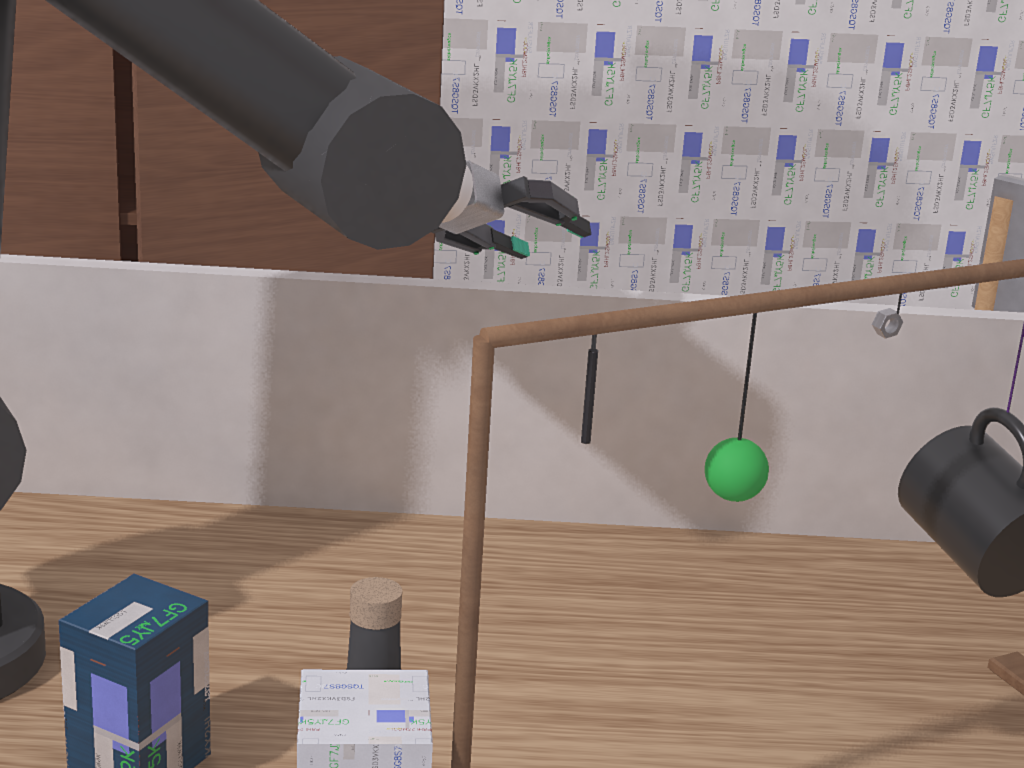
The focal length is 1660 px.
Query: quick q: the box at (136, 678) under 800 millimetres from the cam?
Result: No.
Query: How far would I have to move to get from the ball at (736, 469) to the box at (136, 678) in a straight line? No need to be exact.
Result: Approximately 412 millimetres.
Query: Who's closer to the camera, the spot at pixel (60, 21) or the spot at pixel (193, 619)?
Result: The spot at pixel (193, 619).
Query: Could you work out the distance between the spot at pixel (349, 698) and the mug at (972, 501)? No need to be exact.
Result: Approximately 462 millimetres.
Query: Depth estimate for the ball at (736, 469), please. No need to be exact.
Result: Approximately 1010 millimetres.
